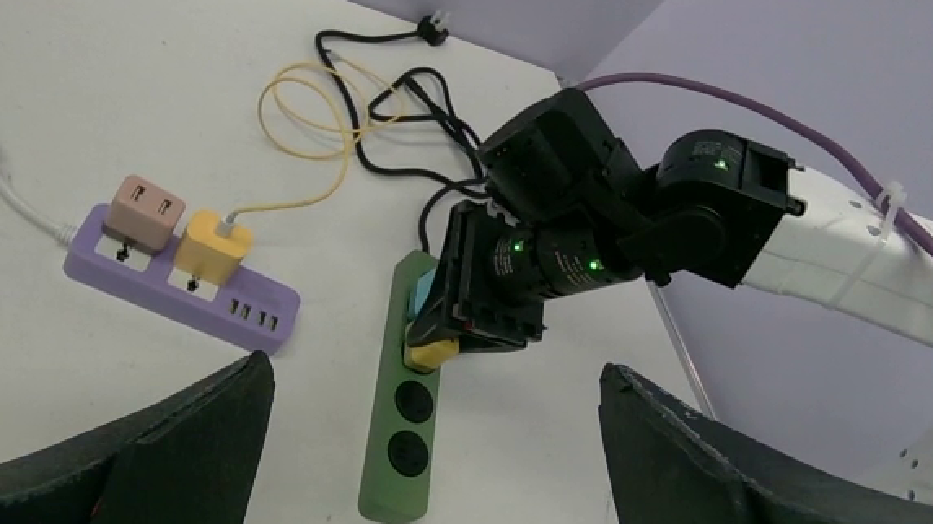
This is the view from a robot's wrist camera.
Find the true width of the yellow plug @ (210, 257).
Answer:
Approx. 4.0 cm.
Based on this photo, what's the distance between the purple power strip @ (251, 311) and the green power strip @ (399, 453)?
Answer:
Approx. 15.6 cm.
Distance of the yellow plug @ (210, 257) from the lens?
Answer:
Approx. 44.2 cm.
